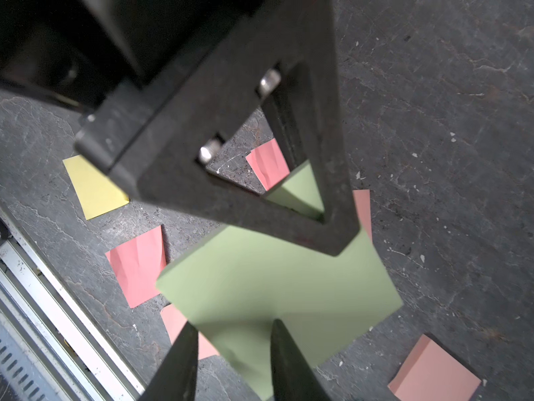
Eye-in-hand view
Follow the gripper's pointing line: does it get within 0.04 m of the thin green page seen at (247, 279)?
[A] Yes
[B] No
A
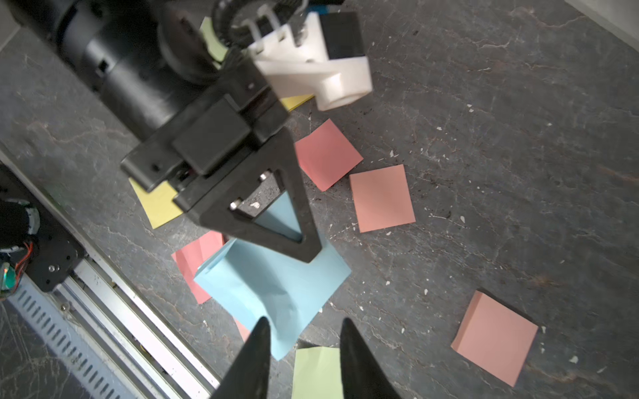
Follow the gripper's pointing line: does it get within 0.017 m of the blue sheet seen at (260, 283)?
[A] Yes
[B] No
B
